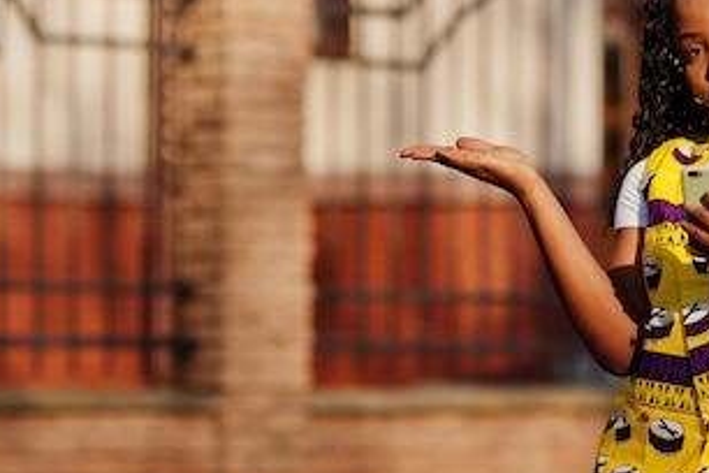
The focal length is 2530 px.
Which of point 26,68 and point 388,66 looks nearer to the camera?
point 388,66

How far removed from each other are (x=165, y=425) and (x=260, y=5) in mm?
1847

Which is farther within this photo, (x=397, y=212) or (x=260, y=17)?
(x=397, y=212)

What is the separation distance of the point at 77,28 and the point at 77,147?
2.57 feet

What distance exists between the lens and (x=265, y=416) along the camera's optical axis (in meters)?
10.8

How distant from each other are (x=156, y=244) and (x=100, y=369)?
31.0 inches

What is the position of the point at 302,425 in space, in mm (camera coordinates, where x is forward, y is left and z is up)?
(10909, 225, -813)

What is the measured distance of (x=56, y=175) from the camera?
14730 millimetres

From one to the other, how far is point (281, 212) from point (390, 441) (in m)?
1.13

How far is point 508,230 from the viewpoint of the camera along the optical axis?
14.6 metres

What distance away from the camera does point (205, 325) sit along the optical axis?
35.8 feet

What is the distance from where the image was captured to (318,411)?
11.0 meters

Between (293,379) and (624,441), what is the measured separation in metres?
7.15

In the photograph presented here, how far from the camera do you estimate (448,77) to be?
1511 centimetres

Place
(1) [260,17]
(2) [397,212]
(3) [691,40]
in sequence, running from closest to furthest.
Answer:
(3) [691,40]
(1) [260,17]
(2) [397,212]

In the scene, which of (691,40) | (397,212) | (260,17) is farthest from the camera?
(397,212)

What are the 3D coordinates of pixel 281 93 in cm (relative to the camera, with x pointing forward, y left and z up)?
(1096, 31, 61)

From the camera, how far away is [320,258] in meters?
15.1

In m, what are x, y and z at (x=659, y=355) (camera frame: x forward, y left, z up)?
(3.74, -0.45, -0.18)

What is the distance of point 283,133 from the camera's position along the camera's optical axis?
10959 millimetres

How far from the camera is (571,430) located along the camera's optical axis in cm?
1176

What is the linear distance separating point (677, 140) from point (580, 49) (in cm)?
1171
